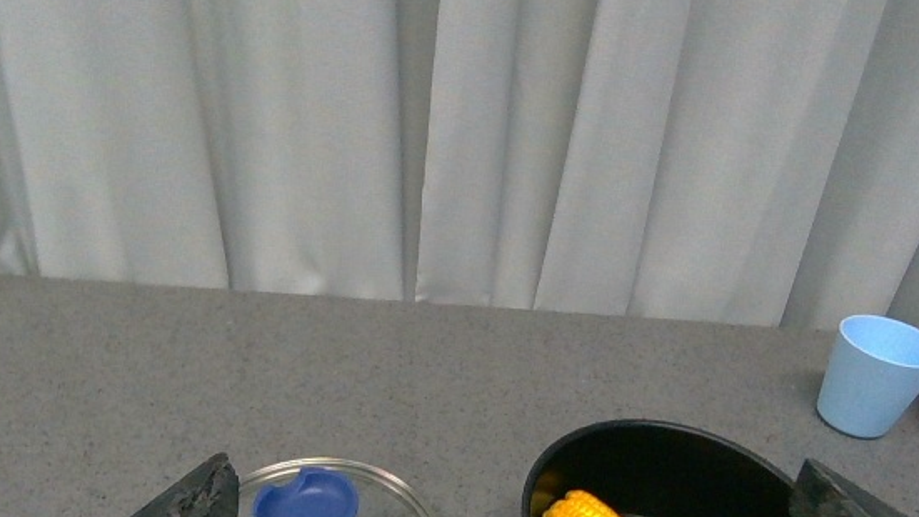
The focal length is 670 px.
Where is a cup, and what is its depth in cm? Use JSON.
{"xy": [884, 359], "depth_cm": 51.6}
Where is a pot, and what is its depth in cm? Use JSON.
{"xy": [709, 504], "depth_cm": 42.6}
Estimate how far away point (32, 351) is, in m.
0.588
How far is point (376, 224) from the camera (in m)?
0.654
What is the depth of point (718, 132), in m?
0.606
